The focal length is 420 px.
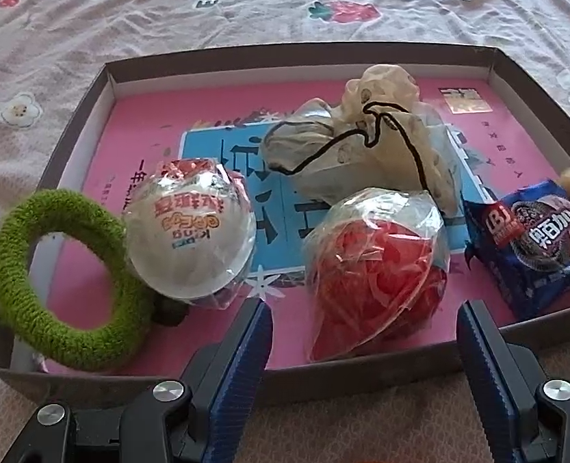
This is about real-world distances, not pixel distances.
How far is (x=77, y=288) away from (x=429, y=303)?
0.503 feet

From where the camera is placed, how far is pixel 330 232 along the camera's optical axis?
141mm

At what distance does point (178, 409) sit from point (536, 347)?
0.465 feet

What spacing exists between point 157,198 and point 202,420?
0.089 metres

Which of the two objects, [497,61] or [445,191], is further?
[497,61]

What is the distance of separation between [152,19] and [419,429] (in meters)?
0.403

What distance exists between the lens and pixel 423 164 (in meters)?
0.176

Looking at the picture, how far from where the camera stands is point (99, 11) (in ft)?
1.229

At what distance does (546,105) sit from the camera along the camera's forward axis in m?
0.230

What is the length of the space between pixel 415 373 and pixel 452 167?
0.105 metres

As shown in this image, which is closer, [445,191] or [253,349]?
[253,349]

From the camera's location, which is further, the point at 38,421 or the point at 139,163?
the point at 139,163

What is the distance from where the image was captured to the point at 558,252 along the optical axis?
0.151 m

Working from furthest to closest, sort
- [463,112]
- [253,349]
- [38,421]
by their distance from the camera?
[463,112]
[253,349]
[38,421]

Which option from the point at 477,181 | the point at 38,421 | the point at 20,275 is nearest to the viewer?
the point at 38,421

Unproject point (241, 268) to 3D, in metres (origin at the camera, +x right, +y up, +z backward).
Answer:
(-0.016, -0.013, -0.151)

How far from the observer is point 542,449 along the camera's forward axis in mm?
59

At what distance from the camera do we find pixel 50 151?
248mm

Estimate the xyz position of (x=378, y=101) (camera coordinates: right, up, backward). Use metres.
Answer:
(0.043, 0.061, -0.188)

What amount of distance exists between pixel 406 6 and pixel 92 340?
17.01 inches

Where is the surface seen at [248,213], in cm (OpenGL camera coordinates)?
(-1.4, 0.7, -16.5)

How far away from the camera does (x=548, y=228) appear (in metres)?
0.159

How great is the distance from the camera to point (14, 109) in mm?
264
